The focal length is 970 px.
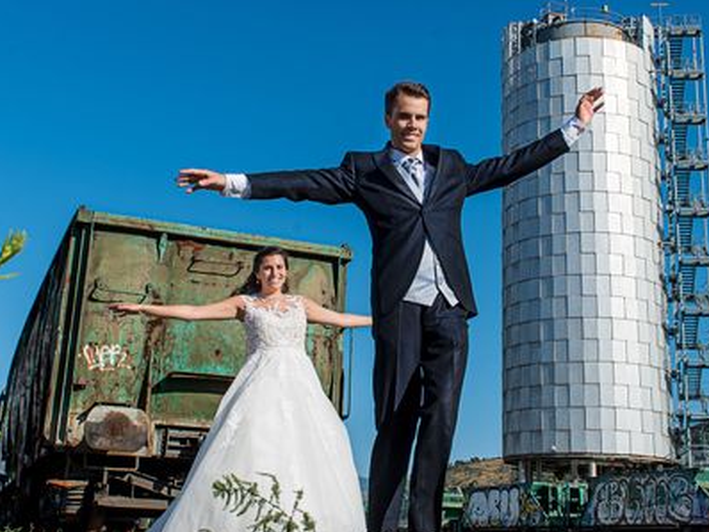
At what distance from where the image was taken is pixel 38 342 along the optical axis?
1147cm

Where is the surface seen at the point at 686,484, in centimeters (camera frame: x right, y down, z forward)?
(657, 434, 1948)

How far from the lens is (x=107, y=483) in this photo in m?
9.30

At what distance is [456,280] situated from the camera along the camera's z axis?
14.5 ft

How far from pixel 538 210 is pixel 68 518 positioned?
43.6m

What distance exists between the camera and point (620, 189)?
1978 inches

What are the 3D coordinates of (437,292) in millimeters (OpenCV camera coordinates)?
(371, 121, 4385)

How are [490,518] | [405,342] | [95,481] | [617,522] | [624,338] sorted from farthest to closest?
1. [624,338]
2. [490,518]
3. [617,522]
4. [95,481]
5. [405,342]

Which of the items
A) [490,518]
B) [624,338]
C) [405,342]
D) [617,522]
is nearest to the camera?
[405,342]

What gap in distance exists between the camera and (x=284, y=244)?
10146 mm

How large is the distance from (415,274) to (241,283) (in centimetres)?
602

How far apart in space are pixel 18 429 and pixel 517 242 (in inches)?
1624

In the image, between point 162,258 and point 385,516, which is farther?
point 162,258

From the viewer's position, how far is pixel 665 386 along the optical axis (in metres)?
50.5

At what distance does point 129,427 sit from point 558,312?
42299mm

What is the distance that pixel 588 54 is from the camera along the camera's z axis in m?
52.4

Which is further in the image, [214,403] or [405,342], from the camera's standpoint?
[214,403]

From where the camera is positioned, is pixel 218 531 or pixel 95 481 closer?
pixel 218 531

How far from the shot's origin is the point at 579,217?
49.9 m

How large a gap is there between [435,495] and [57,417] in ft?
19.3

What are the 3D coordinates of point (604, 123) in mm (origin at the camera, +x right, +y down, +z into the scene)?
(12975, -7391, 51255)

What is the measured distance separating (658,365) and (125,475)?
146 ft

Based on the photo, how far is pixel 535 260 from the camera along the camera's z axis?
5061 cm
